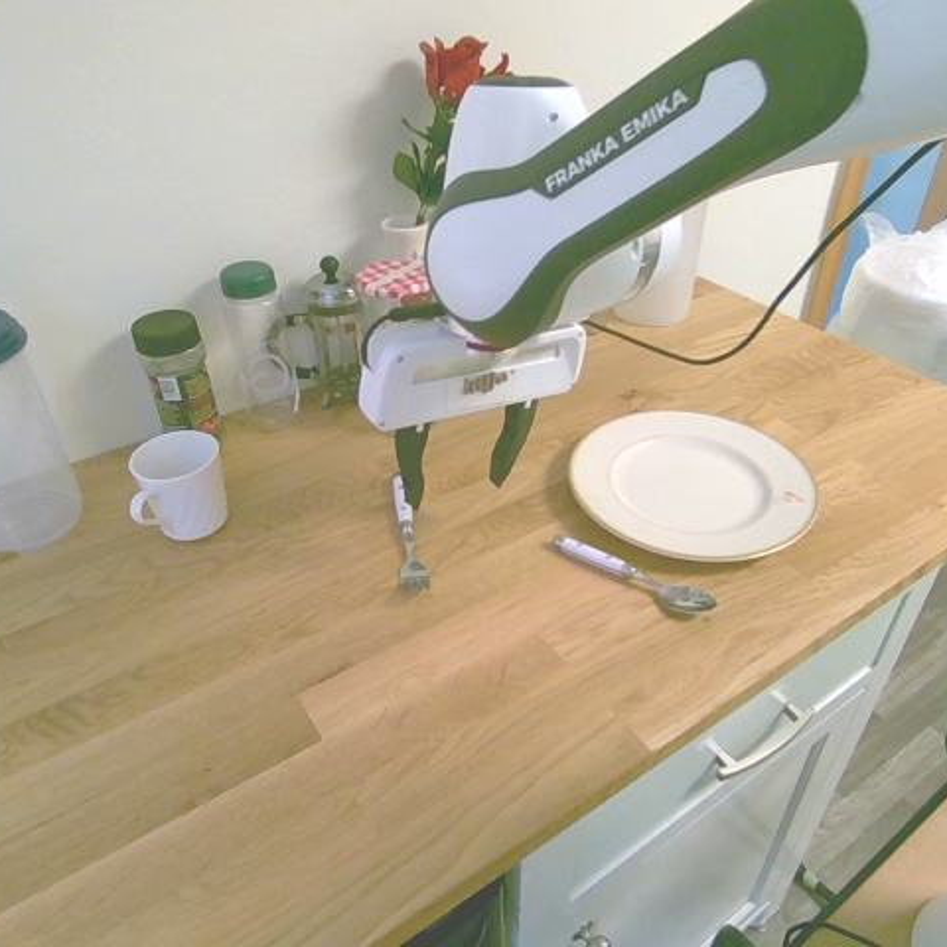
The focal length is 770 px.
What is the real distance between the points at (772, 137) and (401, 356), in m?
0.312
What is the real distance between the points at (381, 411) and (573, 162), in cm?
26.9
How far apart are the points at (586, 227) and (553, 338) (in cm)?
24.5
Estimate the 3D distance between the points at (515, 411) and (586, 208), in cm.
30.9
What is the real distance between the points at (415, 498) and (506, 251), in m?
0.313
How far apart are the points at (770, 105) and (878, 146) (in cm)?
6.5
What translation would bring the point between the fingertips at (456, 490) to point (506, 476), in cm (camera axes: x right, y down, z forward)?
4.6, -1.3, 0.7
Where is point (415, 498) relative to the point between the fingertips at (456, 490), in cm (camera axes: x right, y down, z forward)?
-3.6, 0.6, -3.5
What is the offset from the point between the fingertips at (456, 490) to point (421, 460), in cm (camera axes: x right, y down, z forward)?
-2.8, -2.6, -6.1
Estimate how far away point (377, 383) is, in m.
0.580
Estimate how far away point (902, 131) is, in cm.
33.4
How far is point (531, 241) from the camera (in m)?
0.404
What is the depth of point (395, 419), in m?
0.606
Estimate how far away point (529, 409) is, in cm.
68.8
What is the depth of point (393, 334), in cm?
57.6
